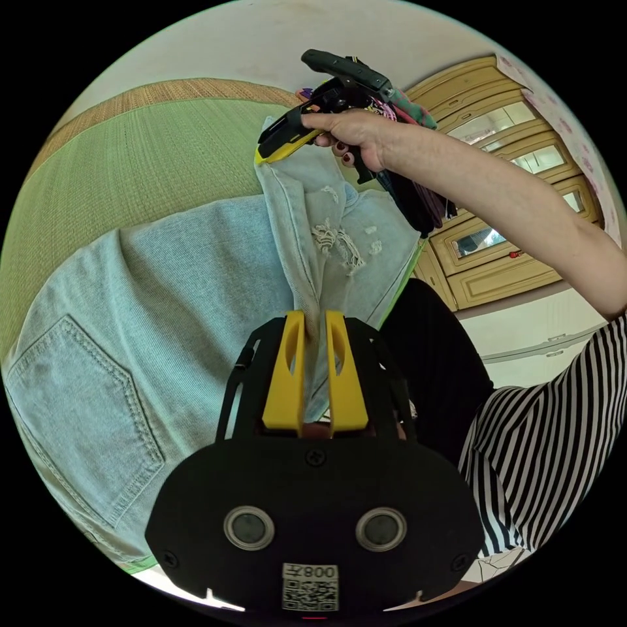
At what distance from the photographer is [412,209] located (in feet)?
2.276

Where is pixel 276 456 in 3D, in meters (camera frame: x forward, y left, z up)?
(0.048, 0.013, -0.043)

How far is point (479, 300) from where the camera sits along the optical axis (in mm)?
1387

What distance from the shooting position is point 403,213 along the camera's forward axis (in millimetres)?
717

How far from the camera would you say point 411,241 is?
581mm

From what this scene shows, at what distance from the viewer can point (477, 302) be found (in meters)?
1.411

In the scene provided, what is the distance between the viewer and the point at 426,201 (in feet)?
2.116

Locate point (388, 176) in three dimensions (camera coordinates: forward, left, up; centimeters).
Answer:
(65.5, -32.7, 65.6)

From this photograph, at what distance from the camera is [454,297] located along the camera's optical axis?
1.591m

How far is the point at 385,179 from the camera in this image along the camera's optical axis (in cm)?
66.9

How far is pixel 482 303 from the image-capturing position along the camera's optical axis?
1.375 meters
